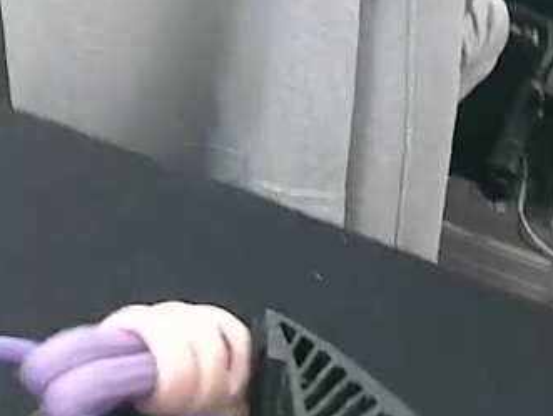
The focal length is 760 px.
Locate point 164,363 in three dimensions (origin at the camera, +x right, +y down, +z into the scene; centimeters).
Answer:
(-1.6, 2.3, 10.9)

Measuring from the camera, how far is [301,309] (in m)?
0.322

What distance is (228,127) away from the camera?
537 millimetres

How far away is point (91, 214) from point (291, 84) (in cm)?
20.9

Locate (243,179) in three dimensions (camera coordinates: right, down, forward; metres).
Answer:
(-0.024, -0.020, 0.541)

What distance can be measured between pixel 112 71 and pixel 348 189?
0.626 ft

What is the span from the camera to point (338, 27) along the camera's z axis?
50.7 cm

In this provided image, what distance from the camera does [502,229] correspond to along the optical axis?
1.045 m

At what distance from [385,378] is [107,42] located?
338 mm

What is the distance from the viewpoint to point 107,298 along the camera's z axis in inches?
12.31

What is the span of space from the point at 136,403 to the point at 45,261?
229mm

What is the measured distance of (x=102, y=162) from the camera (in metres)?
0.374

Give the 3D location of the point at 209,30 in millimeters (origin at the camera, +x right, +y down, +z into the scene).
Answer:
(-46, -121, 523)

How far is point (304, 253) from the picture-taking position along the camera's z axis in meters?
0.348

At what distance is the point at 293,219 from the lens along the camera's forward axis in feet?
1.193

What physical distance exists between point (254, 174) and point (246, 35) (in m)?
0.095

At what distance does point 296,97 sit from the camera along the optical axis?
515 mm
